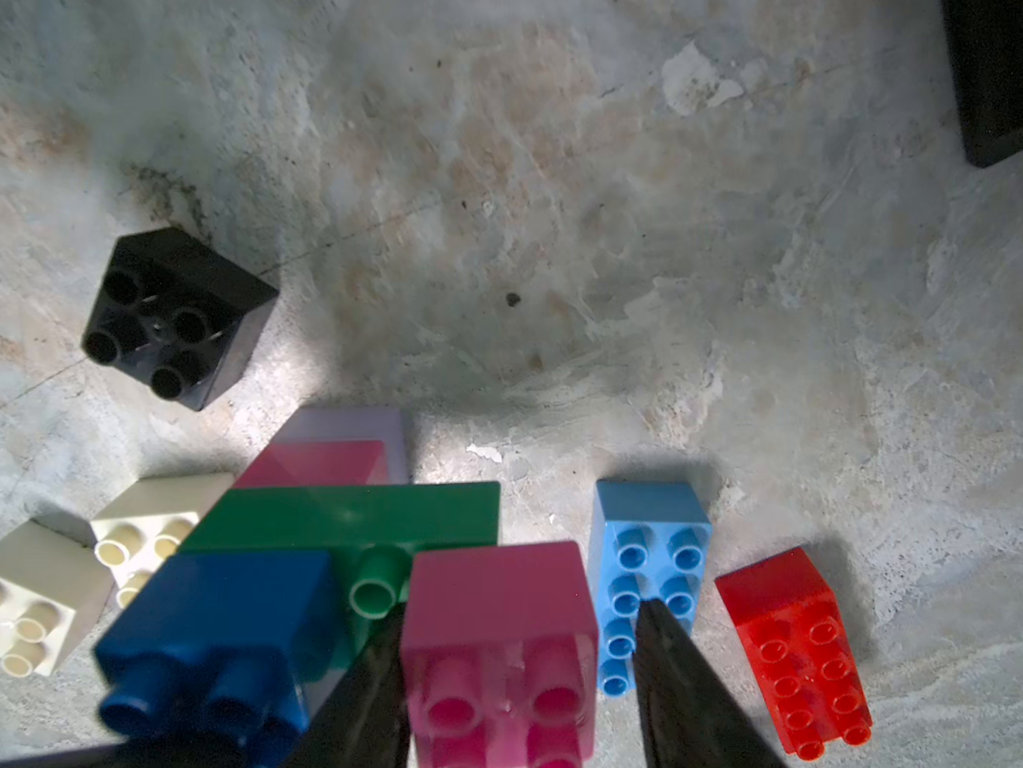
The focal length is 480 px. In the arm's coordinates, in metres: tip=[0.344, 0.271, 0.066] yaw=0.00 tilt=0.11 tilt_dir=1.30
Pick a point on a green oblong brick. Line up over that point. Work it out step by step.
Green oblong brick: pixel (337, 522)
Where the gripper would land: (520, 625)
Error right in the image: about -0.037 m
Error up in the image: about 0.015 m
Image right, in the arm's axes = (cos(yaw), sin(yaw)) = (cos(0.00), sin(0.00)) = (1.000, 0.000)
Image up, in the arm's axes = (-sin(yaw), cos(yaw)) = (0.000, 1.000)
Move = error right * image right + error up * image up = -0.037 * (1.000, 0.000) + 0.015 * (0.000, 1.000) = (-0.037, 0.015) m
New position = tip + move = (0.344, 0.271) + (-0.037, 0.015) = (0.307, 0.286) m
Distance to move = sqrt((-0.037)^2 + 0.015^2) = 0.040 m
Lined up already (within 0.02 m)? 0.040 >= 0.02, so no
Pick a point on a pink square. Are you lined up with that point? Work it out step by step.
Pink square: pixel (498, 617)
Where the gripper would land: (520, 625)
Error right in the image: about -0.004 m
Error up in the image: about 0.016 m
Image right, in the arm's axes = (cos(yaw), sin(yaw)) = (cos(0.00), sin(0.00)) = (1.000, 0.000)
Image up, in the arm's axes = (-sin(yaw), cos(yaw)) = (0.000, 1.000)
Move = error right * image right + error up * image up = -0.004 * (1.000, 0.000) + 0.016 * (0.000, 1.000) = (-0.004, 0.016) m
New position = tip + move = (0.344, 0.271) + (-0.004, 0.016) = (0.340, 0.287) m
Distance to move = sqrt((-0.004)^2 + 0.016^2) = 0.016 m
Lined up (within 0.02 m)? 0.016 < 0.02, so yes
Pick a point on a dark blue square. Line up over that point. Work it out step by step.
Dark blue square: pixel (218, 617)
Where the gripper would land: (520, 625)
Error right in the image: about -0.051 m
Error up in the image: about 0.013 m
Image right, in the arm's axes = (cos(yaw), sin(yaw)) = (cos(0.00), sin(0.00)) = (1.000, 0.000)
Image up, in the arm's axes = (-sin(yaw), cos(yaw)) = (0.000, 1.000)
Move = error right * image right + error up * image up = -0.051 * (1.000, 0.000) + 0.013 * (0.000, 1.000) = (-0.051, 0.013) m
New position = tip + move = (0.344, 0.271) + (-0.051, 0.013) = (0.293, 0.284) m
Distance to move = sqrt((-0.051)^2 + 0.013^2) = 0.053 m
Lined up already (within 0.02 m)? 0.053 >= 0.02, so no
